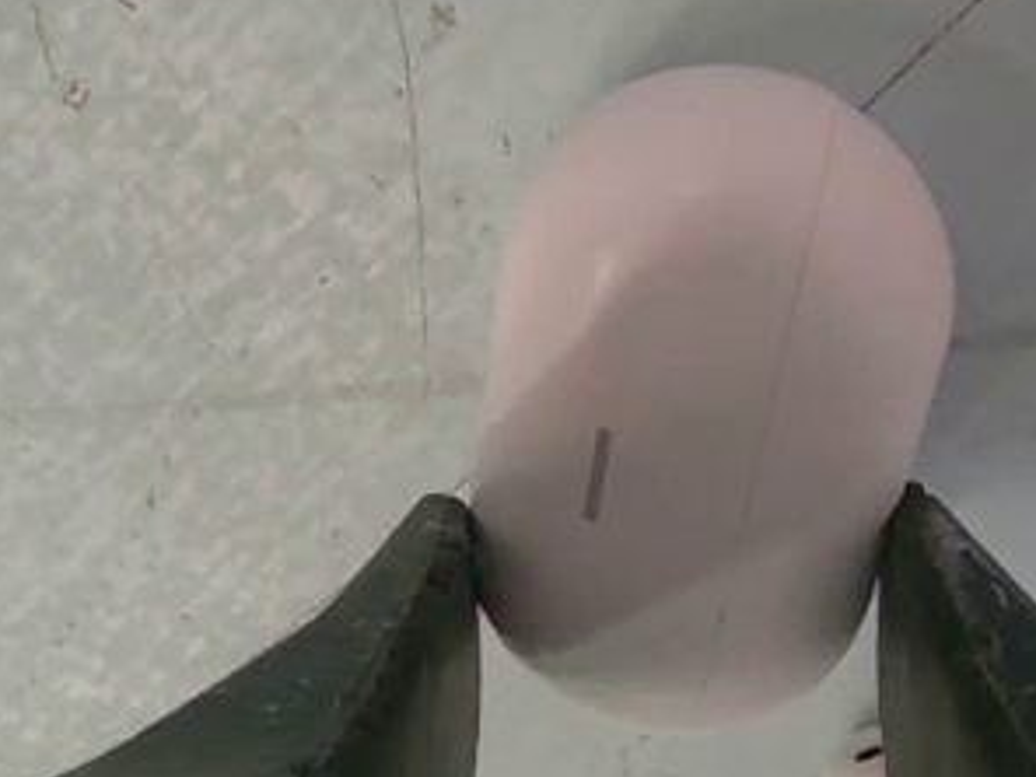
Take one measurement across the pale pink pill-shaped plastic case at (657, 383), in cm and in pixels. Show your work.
Real size ≈ 3.8 cm
Endpoints: (493, 337), (914, 455)
Size in pixels = √((914 − 493)² + (455 − 337)²) = 437 px
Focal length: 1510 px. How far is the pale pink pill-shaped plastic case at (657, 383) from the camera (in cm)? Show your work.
Depth = focal length × real size ÷ size in pixels = 1510 × 3.8 ÷ 437 = 13.1 cm
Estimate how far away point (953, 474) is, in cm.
15.6
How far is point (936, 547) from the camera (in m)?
0.123
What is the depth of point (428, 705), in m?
0.097
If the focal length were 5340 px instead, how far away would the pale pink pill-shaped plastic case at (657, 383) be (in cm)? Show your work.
Depth = focal length × real size ÷ size in pixels = 5340 × 3.8 ÷ 437 = 46.4 cm
